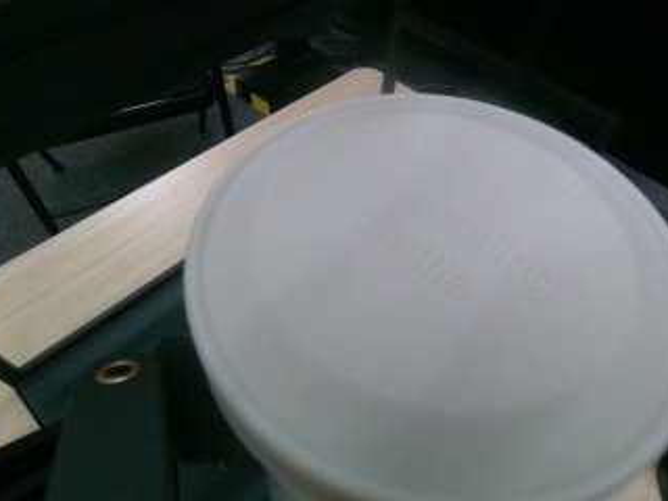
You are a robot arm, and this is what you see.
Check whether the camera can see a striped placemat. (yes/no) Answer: no
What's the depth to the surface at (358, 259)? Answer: 0.072 m
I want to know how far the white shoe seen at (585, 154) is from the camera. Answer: I can't find the white shoe in this picture.
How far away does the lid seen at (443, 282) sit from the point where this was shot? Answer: 0.070 m
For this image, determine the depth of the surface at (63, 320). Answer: 0.346 m
